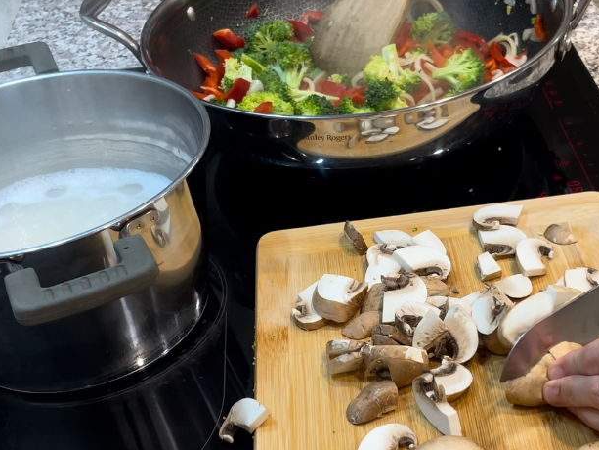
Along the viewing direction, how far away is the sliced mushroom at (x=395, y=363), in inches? roughly 25.7 inches
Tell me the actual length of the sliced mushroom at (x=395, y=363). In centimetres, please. roughly 4.2 centimetres
